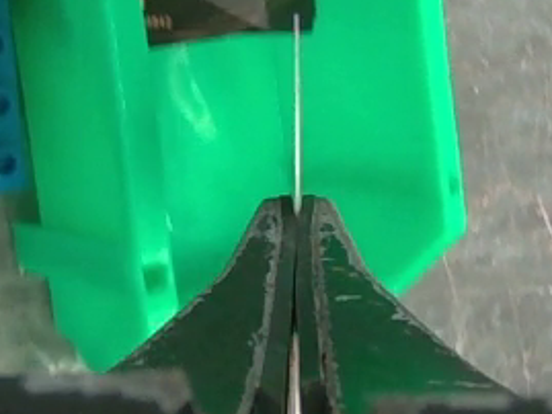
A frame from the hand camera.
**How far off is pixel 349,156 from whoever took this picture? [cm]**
31 centimetres.

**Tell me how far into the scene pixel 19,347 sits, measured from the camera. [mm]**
283 millimetres.

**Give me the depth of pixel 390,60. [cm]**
29 centimetres.

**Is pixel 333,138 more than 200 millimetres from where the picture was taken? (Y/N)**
Y.

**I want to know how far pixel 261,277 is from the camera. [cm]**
11 centimetres.

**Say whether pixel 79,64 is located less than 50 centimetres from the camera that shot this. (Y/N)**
Y.

